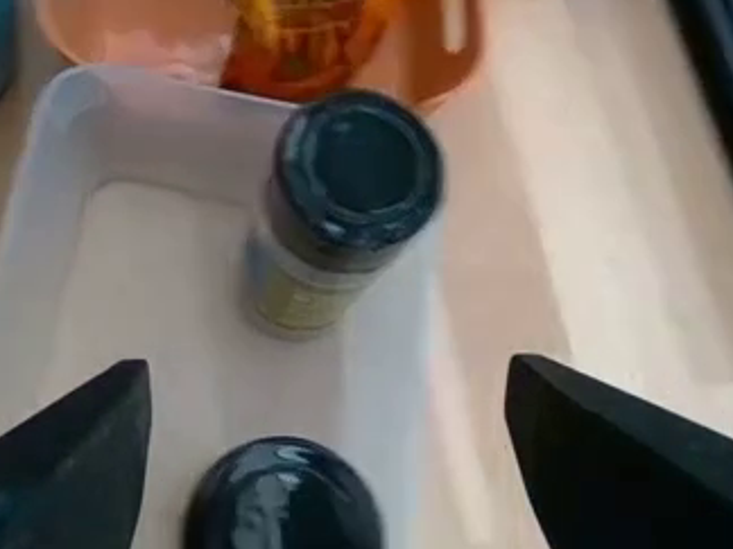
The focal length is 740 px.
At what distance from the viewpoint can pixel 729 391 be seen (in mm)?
321

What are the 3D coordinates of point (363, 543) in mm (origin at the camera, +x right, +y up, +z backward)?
(-1, -58, -159)

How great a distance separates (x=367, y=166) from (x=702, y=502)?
13.0cm

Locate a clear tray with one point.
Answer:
(207, 319)

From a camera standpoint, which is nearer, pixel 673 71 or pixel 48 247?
pixel 48 247

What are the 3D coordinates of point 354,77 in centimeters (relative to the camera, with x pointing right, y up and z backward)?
(-0.6, 7.8, -29.3)

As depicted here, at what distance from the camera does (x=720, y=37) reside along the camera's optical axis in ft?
1.168

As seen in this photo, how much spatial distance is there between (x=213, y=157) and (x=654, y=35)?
0.230m

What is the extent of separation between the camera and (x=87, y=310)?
0.259 m

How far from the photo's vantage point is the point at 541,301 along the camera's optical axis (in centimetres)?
31.1

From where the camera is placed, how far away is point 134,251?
0.270 m

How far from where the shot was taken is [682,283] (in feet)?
1.087

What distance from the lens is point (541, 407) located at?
9.8cm

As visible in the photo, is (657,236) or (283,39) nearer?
(283,39)

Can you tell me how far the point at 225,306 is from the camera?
0.898 feet

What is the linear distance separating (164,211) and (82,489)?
215mm

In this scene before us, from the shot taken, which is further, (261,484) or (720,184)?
(720,184)

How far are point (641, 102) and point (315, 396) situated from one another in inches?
8.14
